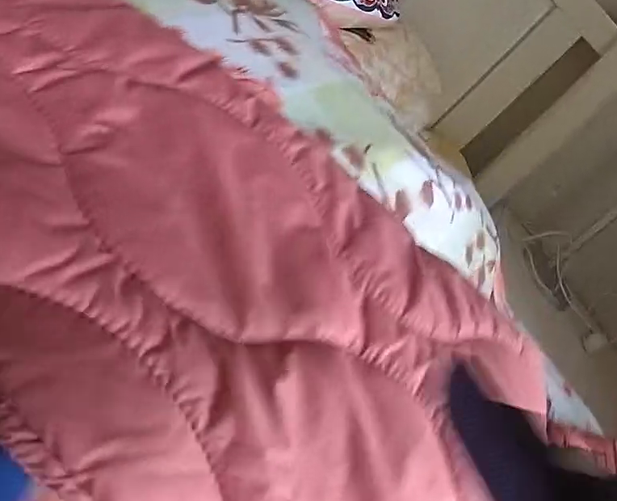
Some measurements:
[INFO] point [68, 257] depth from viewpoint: 10 cm
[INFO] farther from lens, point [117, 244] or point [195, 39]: Point [195, 39]
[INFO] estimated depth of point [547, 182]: 95 cm
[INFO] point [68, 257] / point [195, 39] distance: 14 cm
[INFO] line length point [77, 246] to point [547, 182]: 102 cm
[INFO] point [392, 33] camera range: 83 cm
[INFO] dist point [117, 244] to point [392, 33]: 84 cm
